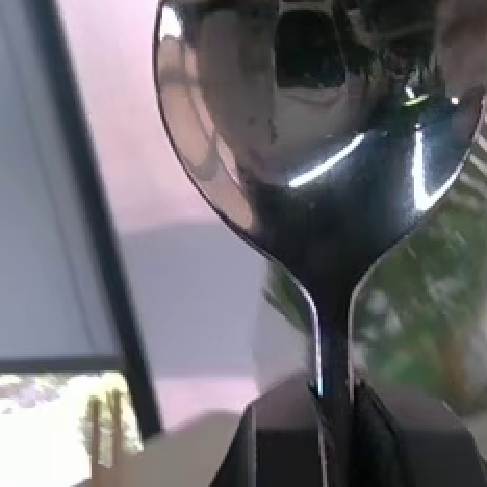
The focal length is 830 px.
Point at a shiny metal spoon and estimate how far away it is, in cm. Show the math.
Position in the image: (327, 30)
Endpoints: (156, 80), (440, 195)
Size in the image = √((440 - 156)² + (195 - 80)²) = 306 px
True size ≈ 4.1 cm
Depth = focal length × true size / size in the image = 830 × 4.1 / 306 = 11.1 cm
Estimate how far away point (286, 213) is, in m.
0.11
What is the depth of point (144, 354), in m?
1.17
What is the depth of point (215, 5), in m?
0.11
